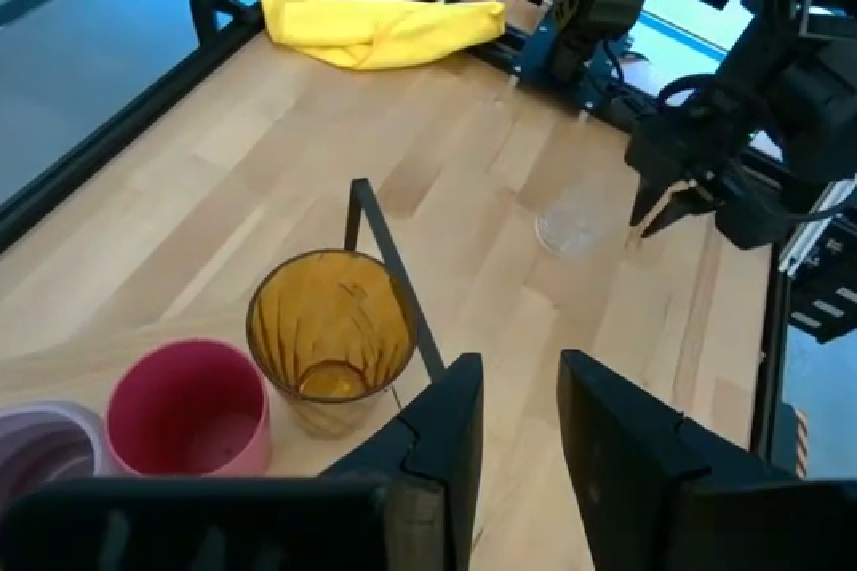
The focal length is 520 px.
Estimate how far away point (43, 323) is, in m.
0.420
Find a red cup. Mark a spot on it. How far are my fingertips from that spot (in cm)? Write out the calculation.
Where the fingertips would meet: at (509, 379), depth ≈ 11.0 cm
Red cup: at (189, 402), depth ≈ 32.1 cm
Forward = object depth − fingertip depth = 32.1 − 11.0 = 21.1 cm
Right of the fingertips ≈ -18.0 cm
Down from the fingertips ≈ 5.2 cm
Total distance = √(forward² + right² + down²) = √(21.1² + (-18.0)² + 5.2²) = 28.2 cm
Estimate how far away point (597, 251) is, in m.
0.607
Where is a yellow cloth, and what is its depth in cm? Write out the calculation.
Location: (363, 34)
Edges: (268, 30), (493, 38)
Size in pixels = √((493 − 268)² + (38 − 30)²) = 225 px
True size ≈ 29.3 cm
Distance = focal length × true size / size in pixels = 520 × 29.3 / 225 = 67.7 cm
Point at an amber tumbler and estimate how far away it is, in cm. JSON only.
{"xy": [331, 309], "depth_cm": 34.5}
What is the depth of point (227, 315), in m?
0.420
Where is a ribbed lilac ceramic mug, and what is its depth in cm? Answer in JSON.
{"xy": [32, 445], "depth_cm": 29.3}
